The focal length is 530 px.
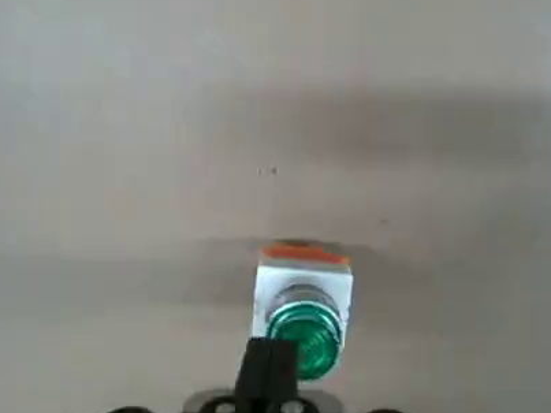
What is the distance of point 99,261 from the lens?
9.68 inches

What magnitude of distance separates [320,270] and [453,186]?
0.078 metres

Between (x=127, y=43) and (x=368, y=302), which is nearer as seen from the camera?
(x=127, y=43)

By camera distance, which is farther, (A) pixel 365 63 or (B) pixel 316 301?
(A) pixel 365 63

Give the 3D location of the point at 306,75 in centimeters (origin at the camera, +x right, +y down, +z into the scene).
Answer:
(1.4, -5.6, 22.7)

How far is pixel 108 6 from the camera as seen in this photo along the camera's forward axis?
222 millimetres

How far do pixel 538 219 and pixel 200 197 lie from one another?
6.09 inches

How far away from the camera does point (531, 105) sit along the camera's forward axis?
227 mm

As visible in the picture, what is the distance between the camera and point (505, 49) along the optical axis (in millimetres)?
223

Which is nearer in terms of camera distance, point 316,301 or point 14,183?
point 316,301

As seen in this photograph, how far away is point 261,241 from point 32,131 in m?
0.111

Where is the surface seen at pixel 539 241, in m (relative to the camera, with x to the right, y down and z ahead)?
(0.123, 0.016, 0.240)

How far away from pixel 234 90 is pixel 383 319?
12.6 cm

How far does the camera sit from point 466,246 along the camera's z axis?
24.1cm

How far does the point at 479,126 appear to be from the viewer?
23.0 centimetres

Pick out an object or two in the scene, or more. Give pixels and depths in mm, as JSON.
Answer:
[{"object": "green switch", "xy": [302, 326], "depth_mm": 175}]

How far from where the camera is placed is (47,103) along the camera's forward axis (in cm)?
23.1

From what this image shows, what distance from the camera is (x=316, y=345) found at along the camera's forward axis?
6.85 inches
